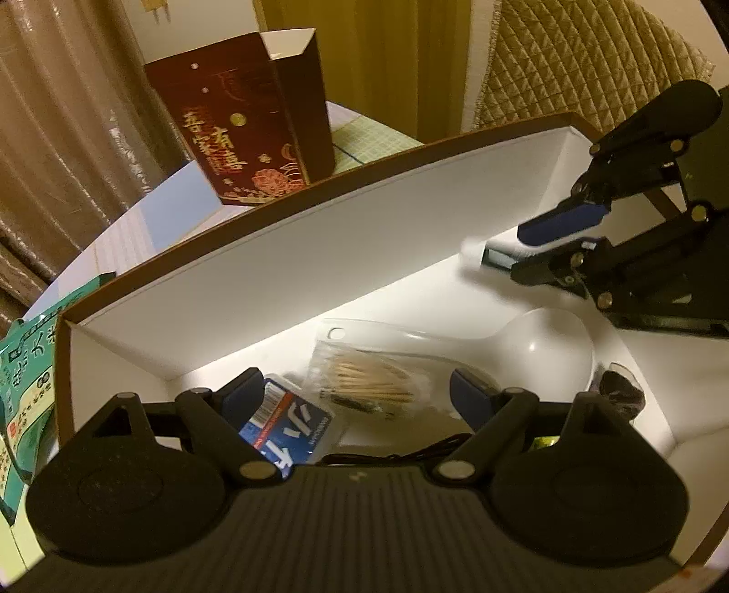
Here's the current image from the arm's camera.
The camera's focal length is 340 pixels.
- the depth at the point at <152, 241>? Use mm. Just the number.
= 303
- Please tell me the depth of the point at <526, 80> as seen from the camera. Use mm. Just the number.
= 510
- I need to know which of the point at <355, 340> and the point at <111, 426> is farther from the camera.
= point at <355, 340>
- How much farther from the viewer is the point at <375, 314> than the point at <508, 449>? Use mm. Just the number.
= 174
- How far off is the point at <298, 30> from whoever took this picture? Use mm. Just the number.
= 203
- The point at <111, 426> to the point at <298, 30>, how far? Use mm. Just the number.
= 276
